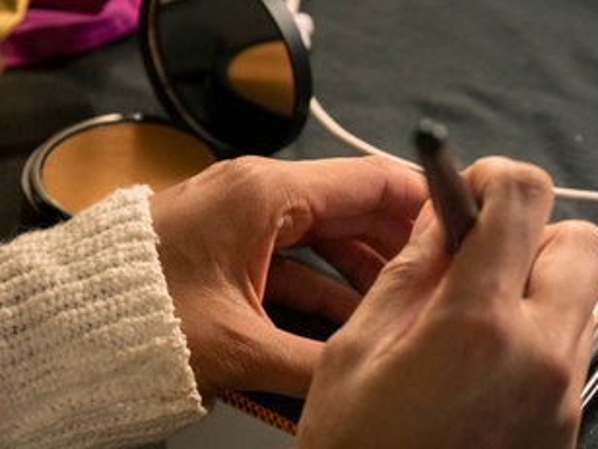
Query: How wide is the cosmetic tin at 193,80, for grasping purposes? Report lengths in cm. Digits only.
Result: 7.2
